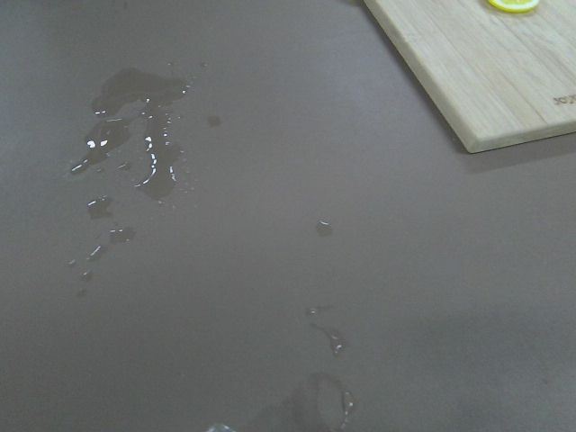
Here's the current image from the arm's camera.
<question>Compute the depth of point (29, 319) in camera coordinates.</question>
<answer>263 mm</answer>
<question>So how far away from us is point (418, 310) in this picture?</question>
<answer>264 mm</answer>
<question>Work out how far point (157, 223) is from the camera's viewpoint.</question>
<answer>305 mm</answer>
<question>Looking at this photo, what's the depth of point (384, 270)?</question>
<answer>281 mm</answer>
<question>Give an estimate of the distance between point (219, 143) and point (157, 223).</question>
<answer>90 mm</answer>
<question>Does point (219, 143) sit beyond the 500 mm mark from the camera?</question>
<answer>no</answer>
